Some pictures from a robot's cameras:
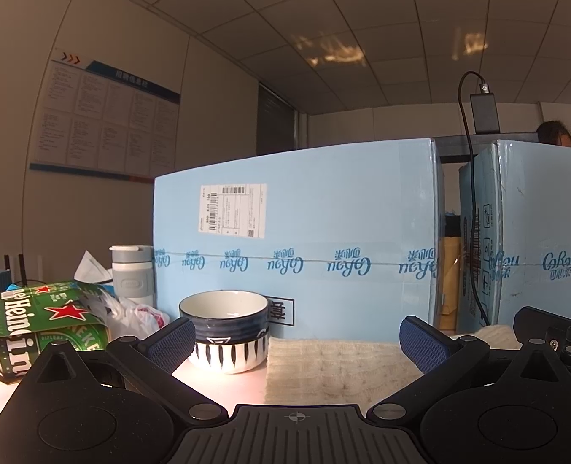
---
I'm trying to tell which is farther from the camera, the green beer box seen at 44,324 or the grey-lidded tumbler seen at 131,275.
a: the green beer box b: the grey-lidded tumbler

b

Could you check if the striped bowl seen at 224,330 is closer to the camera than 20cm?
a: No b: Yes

a

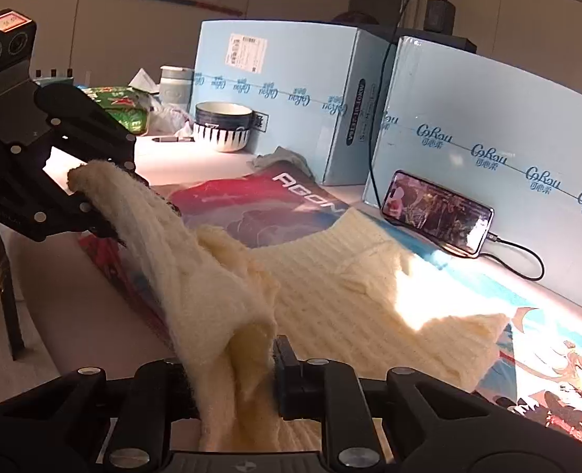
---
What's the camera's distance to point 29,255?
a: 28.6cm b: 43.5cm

a

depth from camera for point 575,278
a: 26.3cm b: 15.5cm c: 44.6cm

c

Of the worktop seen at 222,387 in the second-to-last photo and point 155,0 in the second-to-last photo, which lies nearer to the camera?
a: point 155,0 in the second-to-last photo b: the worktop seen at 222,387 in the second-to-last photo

b

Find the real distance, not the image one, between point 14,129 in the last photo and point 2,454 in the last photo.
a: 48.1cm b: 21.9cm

b

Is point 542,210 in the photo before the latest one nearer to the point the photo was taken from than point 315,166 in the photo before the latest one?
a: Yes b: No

a

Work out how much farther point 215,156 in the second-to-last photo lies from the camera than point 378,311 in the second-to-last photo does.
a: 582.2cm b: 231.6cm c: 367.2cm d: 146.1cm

b

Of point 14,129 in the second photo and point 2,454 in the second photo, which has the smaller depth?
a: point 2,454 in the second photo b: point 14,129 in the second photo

a

